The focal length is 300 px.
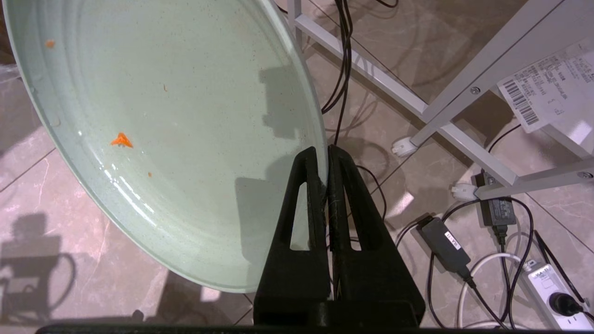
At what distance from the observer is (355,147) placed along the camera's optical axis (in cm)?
70.0

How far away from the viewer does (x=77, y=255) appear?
2.186 feet

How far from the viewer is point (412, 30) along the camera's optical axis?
2.485 feet

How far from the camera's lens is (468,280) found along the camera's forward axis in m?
0.621

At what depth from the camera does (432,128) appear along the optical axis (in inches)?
21.42

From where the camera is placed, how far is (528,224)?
66.6 cm

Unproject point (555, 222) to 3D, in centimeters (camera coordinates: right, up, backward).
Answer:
(58.5, -12.6, -67.1)

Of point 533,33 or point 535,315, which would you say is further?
point 535,315

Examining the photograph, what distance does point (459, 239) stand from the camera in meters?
0.654

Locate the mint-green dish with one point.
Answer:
(176, 116)

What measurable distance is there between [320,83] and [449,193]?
392 mm

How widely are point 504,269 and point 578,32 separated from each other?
54.2 cm

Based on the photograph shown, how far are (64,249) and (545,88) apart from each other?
93.7cm

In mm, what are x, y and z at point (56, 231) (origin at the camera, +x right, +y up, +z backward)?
(-549, -147, -681)

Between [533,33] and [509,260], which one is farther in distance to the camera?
[509,260]

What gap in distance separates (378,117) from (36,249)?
2.755 ft

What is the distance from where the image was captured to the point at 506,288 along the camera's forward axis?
2.087ft

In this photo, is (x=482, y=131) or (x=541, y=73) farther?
(x=482, y=131)
